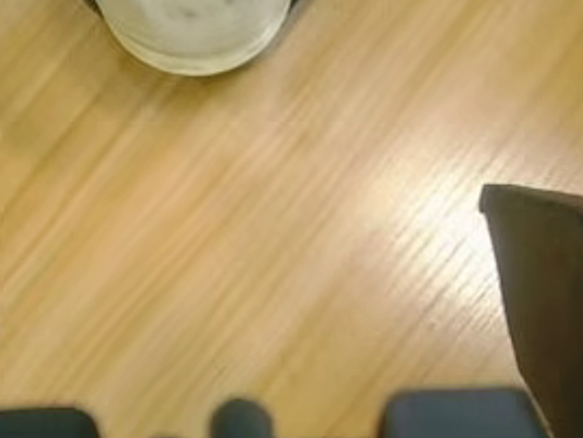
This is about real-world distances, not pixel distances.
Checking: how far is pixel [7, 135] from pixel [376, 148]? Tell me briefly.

About 13.6 cm.

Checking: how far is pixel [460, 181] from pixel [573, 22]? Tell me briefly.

About 7.6 cm.

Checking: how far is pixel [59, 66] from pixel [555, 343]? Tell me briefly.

About 20.4 cm.

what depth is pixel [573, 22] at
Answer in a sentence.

Pixel [573, 22] sits about 25.9 cm away.

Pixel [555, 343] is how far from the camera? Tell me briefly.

Looks like 9.9 cm.

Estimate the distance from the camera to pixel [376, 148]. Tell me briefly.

Estimated at 24.3 cm.

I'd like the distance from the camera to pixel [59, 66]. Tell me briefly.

About 23.9 cm.

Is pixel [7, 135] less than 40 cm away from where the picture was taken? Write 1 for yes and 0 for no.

1

